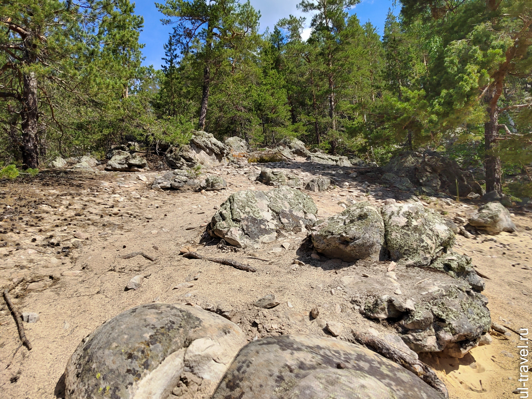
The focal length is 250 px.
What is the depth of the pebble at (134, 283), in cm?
319.1
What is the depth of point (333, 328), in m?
2.400
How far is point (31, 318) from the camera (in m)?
2.572
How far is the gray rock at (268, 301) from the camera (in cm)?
270.3
